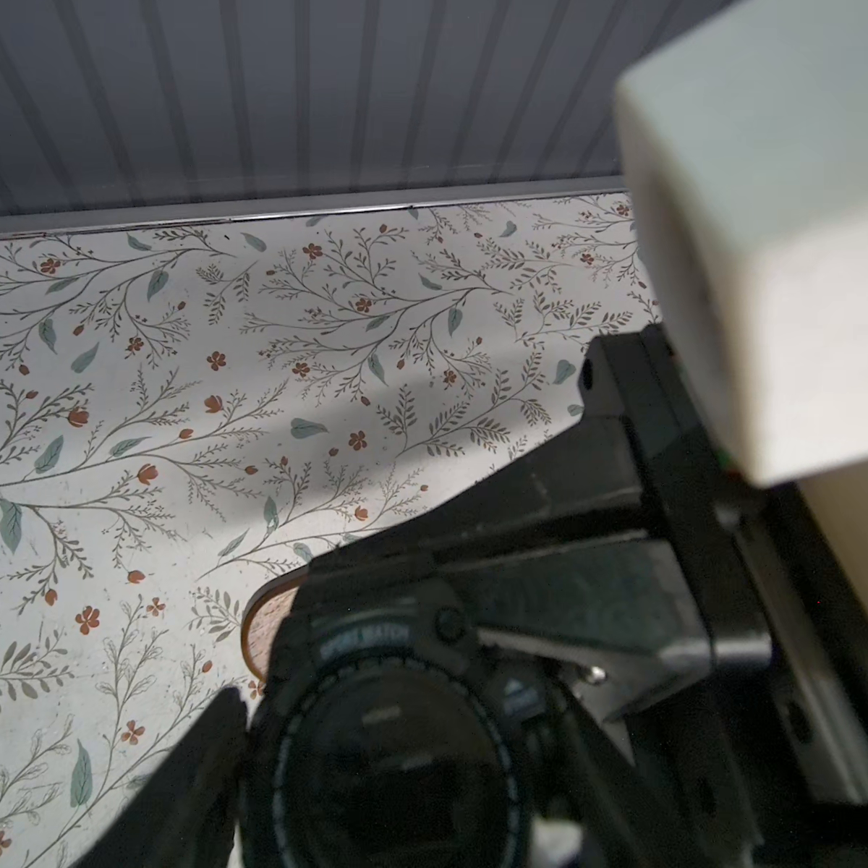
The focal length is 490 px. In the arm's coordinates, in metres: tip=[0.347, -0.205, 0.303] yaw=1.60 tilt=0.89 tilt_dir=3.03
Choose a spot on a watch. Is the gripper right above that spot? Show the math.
Watch: pixel (388, 751)
Where the gripper would land: (383, 708)
Error right in the picture ~ -0.003 m
Error up in the picture ~ -0.003 m
Picture right, in the arm's axes = (cos(yaw), sin(yaw)) = (cos(1.60), sin(1.60)) = (-0.029, 1.000)
Picture up, in the arm's axes = (-sin(yaw), cos(yaw)) = (-1.000, -0.029)
Move = error right * picture right + error up * picture up = -0.003 * (-0.029, 1.000) + (-0.003) * (-1.000, -0.029) = (0.003, -0.003) m
Target = tip + move = (0.347, -0.205) + (0.003, -0.003) = (0.350, -0.208) m
Length of the move = sqrt(0.003**2 + (-0.003)**2) = 0.004 m
Lined up (within 0.02 m)? 0.004 < 0.02, so yes
